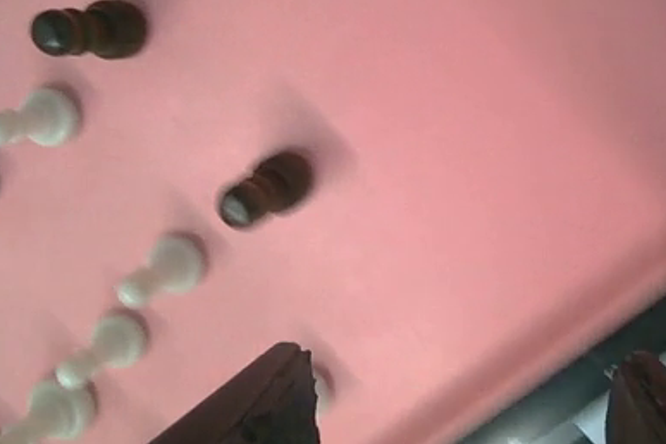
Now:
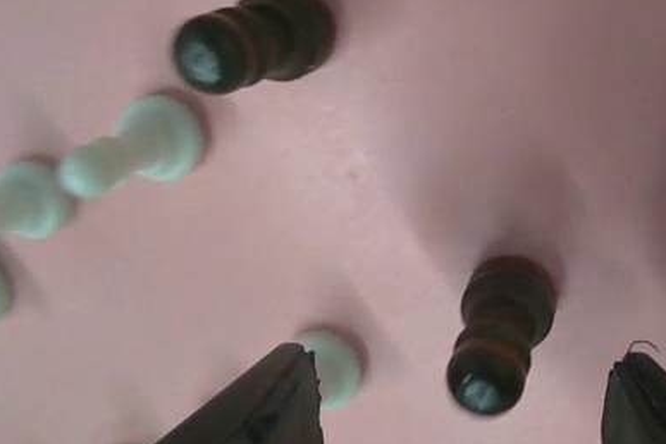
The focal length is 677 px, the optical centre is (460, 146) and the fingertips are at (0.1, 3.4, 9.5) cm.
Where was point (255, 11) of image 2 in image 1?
[88, 12]
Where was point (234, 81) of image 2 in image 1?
[69, 48]
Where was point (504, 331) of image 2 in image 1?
[271, 194]
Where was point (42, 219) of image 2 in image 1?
out of view
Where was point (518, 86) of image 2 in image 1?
[259, 39]
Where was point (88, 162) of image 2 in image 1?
out of view
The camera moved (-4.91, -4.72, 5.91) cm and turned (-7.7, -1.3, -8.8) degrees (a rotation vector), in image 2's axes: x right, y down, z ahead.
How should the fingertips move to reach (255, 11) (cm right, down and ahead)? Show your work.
Same point in image 1: (88, 12)
Lens distortion: small
With the camera's turn undone = (88, 12) rotated by (7.7, 1.3, 8.8) degrees = (125, -140)
Parallax in y = -140 - 11 = -151 px
Pixels from centre = -140 - 146 = -286 px
Depth = (focal length * move down - pixels from centre * move ahead) / parallax = (677 * (-4.72) - (-286) * 5.91) / (-151) = (-3195.44 - (-1690.26)) / (-151) = -1505.18 / (-151) = 10.0 cm
Right of the camera = (x - centre x) * depth / focal length = (255 - 460) * 10.0 / 677 = -3.0 cm
Down from the camera = (y - centre y) * depth / focal length = (11 - 146) * 10.0 / 677 = -2.0 cm
Offset = (right, down, depth) - fingertips = (-3.0, -2.0, 10.0) - (0.1, 3.4, 9.5) = (-3.1, -5.4, 0.5) cm
Between the fingers? no
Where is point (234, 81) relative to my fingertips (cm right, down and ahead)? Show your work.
Same point in image 1: (69, 48)
Lens distortion: small
With the camera's turn undone = (69, 48) rotated by (7.7, 1.3, 8.8) degrees = (103, -105)
Parallax in y = -105 - 81 = -186 px
Pixels from centre = -105 - 146 = -251 px
Depth = (focal length * move down - pixels from centre * move ahead) / parallax = (677 * (-4.72) - (-251) * 5.91) / (-186) = (-3195.44 - (-1483.41)) / (-186) = -1712.03 / (-186) = 9.2 cm
Right of the camera = (x - centre x) * depth / focal length = (234 - 460) * 9.2 / 677 = -3.1 cm
Down from the camera = (y - centre y) * depth / focal length = (81 - 146) * 9.2 / 677 = -0.9 cm
Offset = (right, down, depth) - fingertips = (-3.1, -0.9, 9.2) - (0.1, 3.4, 9.5) = (-3.2, -4.3, -0.3) cm
Between the fingers? no
